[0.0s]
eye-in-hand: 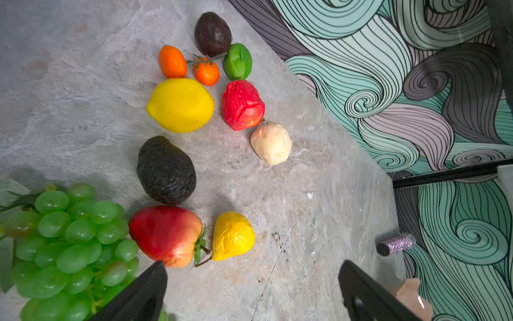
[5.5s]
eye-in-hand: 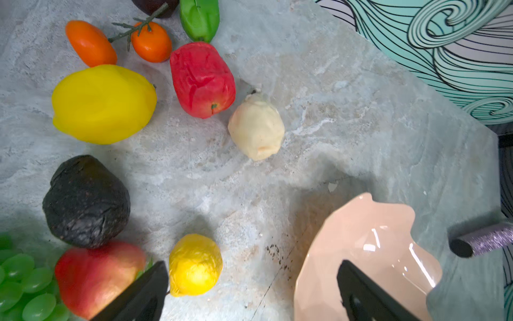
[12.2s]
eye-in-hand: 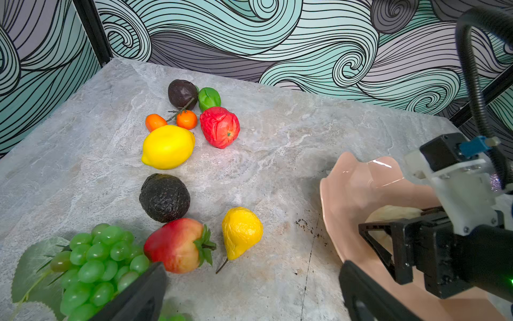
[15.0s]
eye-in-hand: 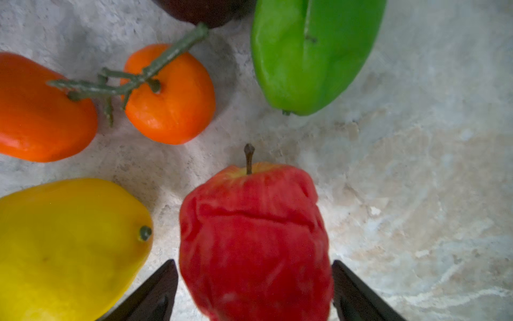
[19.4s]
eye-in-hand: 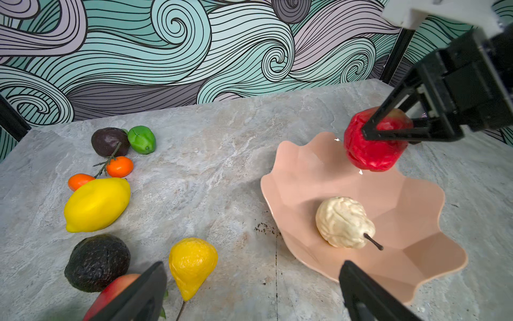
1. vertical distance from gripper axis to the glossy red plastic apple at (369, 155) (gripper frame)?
Up 2 millimetres
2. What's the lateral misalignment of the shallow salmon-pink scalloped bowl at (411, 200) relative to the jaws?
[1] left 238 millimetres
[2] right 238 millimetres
[2] right 238 millimetres
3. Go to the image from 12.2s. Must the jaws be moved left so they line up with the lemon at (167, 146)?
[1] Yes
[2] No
[1] Yes
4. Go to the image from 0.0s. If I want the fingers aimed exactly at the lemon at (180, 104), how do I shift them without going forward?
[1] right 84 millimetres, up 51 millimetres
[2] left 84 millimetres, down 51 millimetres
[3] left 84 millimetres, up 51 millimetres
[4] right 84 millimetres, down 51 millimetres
[3] left 84 millimetres, up 51 millimetres
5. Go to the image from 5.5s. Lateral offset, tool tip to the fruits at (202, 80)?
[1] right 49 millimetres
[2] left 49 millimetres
[2] left 49 millimetres
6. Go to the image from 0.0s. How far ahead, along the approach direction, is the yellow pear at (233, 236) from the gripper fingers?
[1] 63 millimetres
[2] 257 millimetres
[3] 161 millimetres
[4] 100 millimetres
[4] 100 millimetres
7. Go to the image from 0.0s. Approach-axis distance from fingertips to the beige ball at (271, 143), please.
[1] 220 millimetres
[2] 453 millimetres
[1] 220 millimetres
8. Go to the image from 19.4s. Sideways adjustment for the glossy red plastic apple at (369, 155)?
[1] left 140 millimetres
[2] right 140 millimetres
[2] right 140 millimetres
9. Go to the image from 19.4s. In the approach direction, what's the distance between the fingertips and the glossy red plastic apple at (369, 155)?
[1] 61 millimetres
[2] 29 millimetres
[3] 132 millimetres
[3] 132 millimetres
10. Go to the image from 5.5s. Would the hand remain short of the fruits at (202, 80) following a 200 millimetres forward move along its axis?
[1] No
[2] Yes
[1] No
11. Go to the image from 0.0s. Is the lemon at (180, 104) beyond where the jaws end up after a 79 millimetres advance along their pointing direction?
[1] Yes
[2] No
[1] Yes
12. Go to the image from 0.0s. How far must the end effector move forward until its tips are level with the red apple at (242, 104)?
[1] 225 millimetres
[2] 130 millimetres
[1] 225 millimetres
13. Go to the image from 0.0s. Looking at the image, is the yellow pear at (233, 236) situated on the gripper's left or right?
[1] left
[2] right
[1] left
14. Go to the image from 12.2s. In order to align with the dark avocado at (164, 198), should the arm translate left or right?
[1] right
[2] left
[2] left
